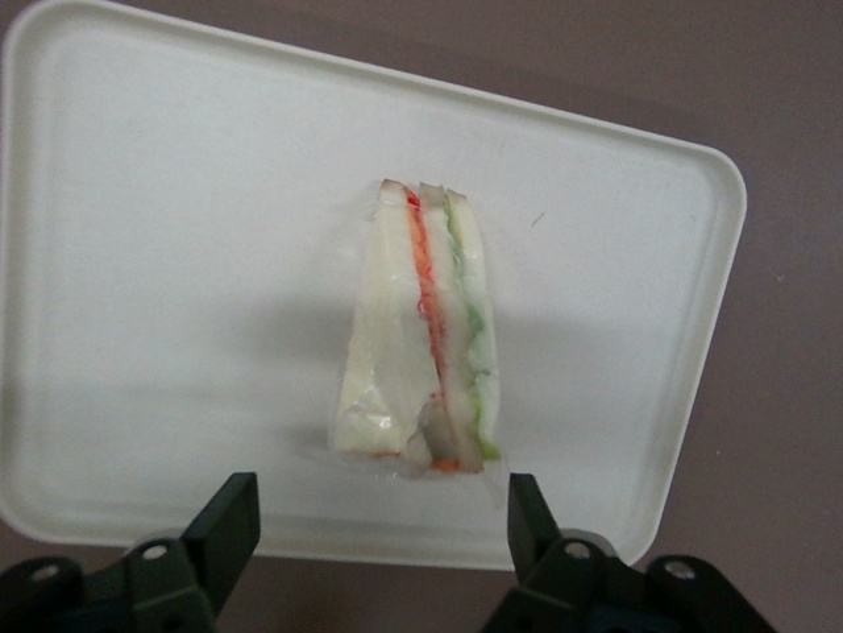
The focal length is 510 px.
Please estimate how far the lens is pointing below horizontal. About 77 degrees
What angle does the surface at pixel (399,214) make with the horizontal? About 49 degrees
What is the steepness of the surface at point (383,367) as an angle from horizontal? About 64 degrees
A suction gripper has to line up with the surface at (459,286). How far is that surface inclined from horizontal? About 45 degrees
